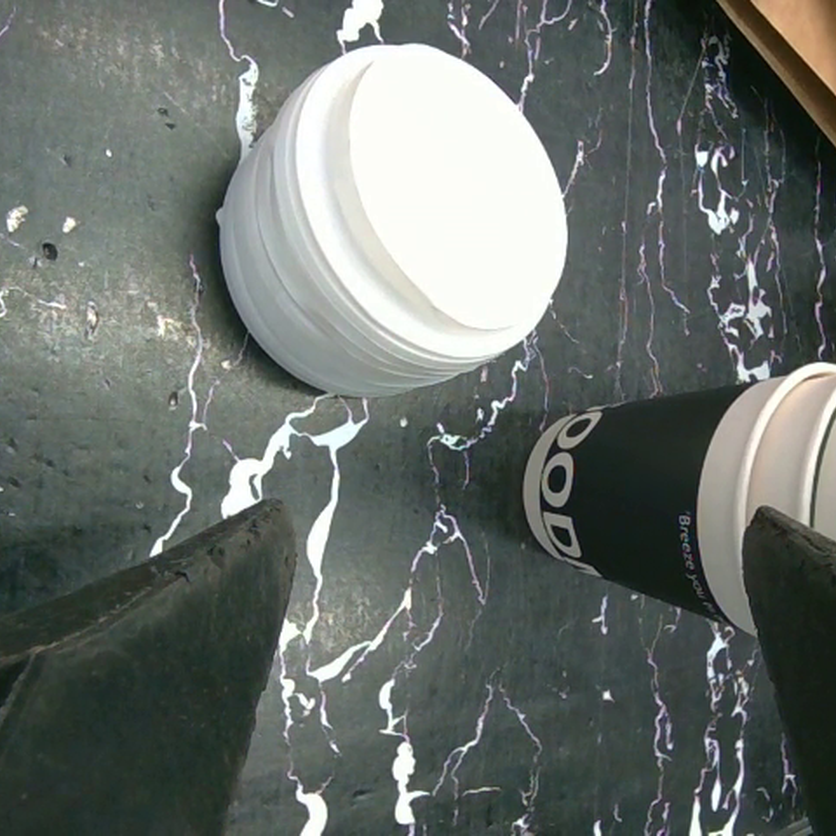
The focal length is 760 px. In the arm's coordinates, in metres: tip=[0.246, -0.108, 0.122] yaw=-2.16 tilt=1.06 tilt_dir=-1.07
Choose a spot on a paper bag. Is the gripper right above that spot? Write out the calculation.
Paper bag: at (810, 35)
Where the gripper would land: (295, 483)
Error right in the image ≈ 0.222 m
Error up in the image ≈ 0.198 m
Image right, in the arm's axes = (cos(yaw), sin(yaw)) = (cos(-2.16), sin(-2.16)) = (-0.556, -0.831)
Image up, in the arm's axes = (-sin(yaw), cos(yaw)) = (0.831, -0.556)
Move = error right * image right + error up * image up = 0.222 * (-0.556, -0.831) + 0.198 * (0.831, -0.556) = (0.041, -0.295) m
New position = tip + move = (0.246, -0.108) + (0.041, -0.295) = (0.287, -0.403) m
Length of the move = sqrt(0.041^2 + (-0.295)^2) = 0.298 m
Lined up (within 0.02 m)? 0.298 >= 0.02, so no
